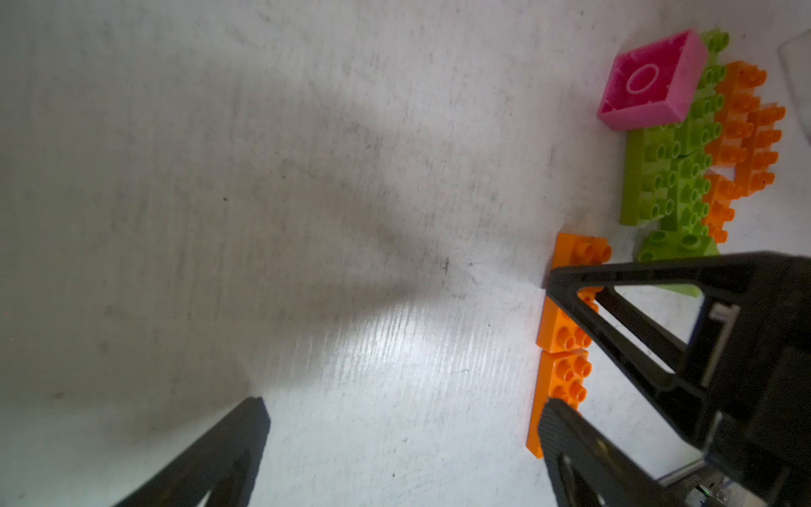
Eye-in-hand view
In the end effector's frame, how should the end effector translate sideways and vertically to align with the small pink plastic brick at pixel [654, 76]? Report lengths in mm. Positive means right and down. (120, -97)
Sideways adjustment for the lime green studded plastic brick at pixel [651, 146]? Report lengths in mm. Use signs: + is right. 141
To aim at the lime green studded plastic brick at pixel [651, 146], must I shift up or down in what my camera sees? up
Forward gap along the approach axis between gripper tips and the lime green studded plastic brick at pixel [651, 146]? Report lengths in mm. 107
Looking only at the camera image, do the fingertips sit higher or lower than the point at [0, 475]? higher
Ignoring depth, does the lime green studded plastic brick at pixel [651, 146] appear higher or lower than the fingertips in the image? higher
